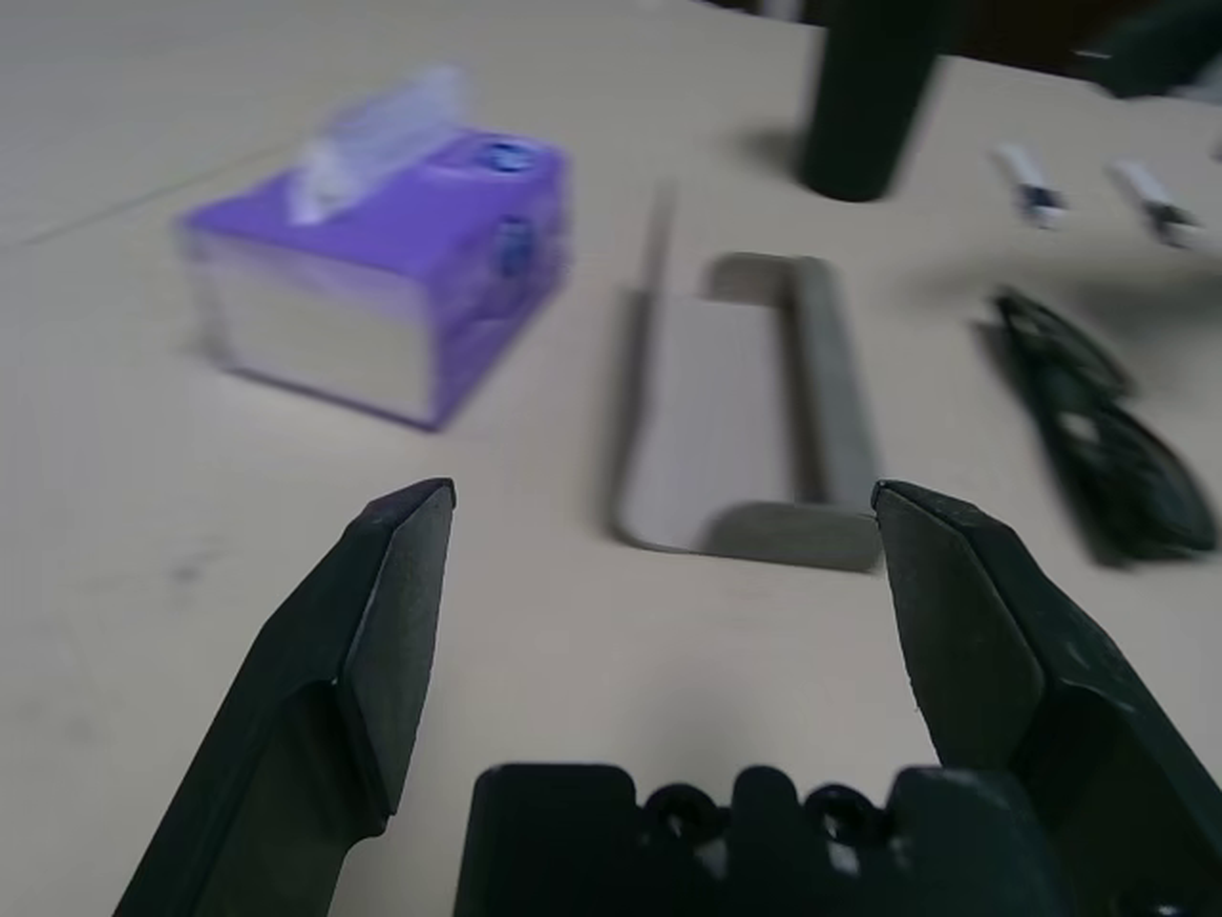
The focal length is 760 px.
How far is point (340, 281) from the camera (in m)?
0.249
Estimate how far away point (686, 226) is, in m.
0.423
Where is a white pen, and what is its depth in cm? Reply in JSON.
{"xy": [1041, 205], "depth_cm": 45.4}
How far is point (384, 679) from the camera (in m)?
0.089
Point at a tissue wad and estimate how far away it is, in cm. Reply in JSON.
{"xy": [384, 306], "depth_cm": 25.0}
